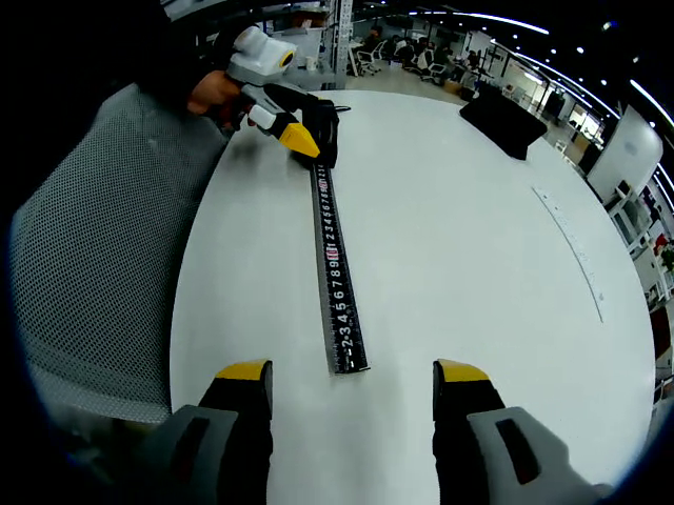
(1) Distance of pixel <528, 174> from the lens?
Solution: Looks like 0.359 m.
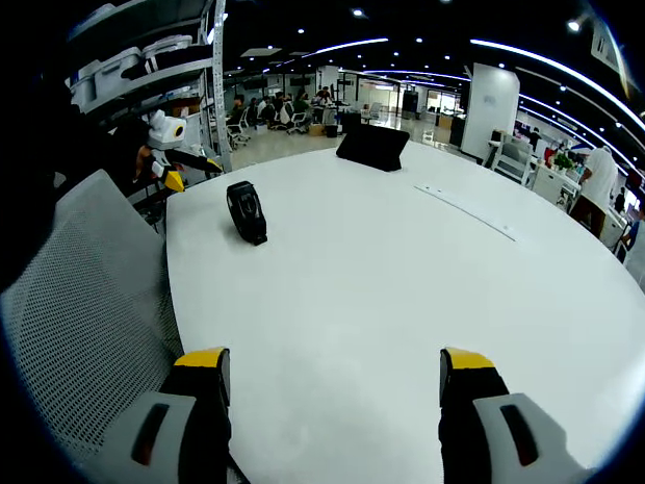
(2) Distance of the tape measure at <248, 211> from the lens?
Solution: Looks like 0.334 m.
